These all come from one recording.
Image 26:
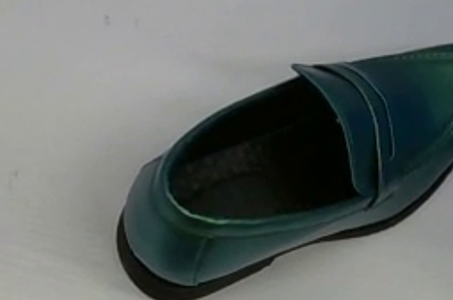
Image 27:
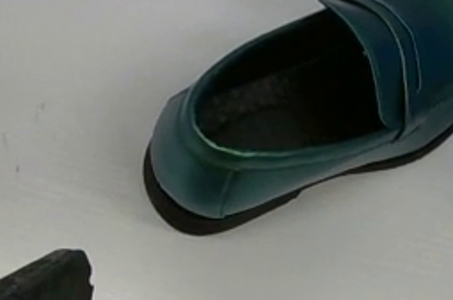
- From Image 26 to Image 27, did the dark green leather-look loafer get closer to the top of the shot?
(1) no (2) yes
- 2
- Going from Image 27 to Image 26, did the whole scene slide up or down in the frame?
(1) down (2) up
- 1
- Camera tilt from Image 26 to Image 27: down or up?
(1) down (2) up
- 1
